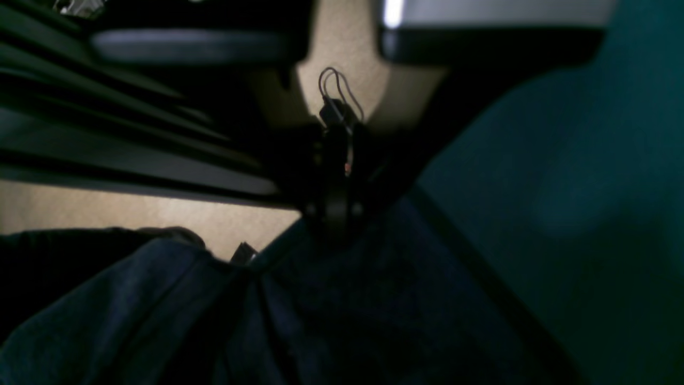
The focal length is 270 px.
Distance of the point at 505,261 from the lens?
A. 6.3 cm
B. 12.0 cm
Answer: B.
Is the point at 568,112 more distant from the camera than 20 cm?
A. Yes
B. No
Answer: B.
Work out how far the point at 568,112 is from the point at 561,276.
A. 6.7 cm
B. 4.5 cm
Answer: A.
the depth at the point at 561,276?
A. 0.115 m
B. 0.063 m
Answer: A.
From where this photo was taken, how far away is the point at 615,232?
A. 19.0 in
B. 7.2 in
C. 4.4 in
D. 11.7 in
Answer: C.
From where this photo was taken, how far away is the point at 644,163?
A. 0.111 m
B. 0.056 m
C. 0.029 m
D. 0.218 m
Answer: A.
